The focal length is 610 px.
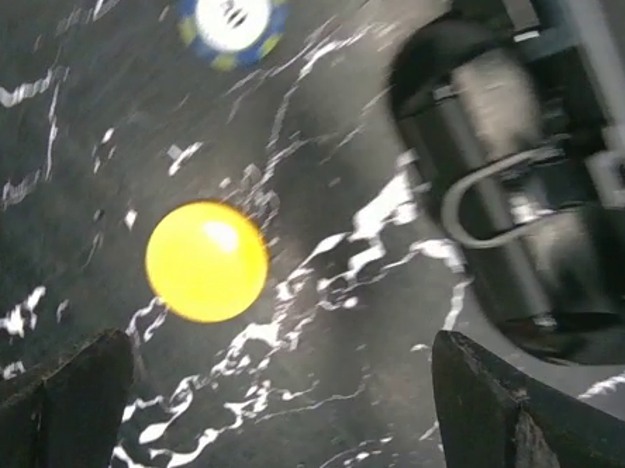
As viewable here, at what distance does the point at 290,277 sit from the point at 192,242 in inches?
1.70

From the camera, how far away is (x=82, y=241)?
0.847 ft

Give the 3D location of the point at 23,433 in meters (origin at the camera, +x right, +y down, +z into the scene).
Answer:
(-0.045, 0.031, 0.091)

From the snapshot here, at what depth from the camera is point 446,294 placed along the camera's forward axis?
253 mm

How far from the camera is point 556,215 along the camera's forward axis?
0.726ft

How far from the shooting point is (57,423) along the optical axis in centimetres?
10.4

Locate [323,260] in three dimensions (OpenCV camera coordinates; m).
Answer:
(0.004, 0.011, 0.253)

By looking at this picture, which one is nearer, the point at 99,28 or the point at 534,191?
the point at 534,191

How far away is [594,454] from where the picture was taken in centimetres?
6.9

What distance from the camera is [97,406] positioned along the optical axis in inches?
4.89

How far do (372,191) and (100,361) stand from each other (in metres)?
0.145

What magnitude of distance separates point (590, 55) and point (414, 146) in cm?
6.8

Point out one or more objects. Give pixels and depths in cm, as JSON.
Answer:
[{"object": "case handle", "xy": [513, 231], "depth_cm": 22.0}, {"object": "yellow disc", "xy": [206, 262], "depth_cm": 25.1}]

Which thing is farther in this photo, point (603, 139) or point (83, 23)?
point (83, 23)

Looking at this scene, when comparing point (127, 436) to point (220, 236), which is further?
point (127, 436)

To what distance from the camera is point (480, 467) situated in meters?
0.107

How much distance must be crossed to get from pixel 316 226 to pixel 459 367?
0.135m

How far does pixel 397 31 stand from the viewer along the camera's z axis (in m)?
0.234
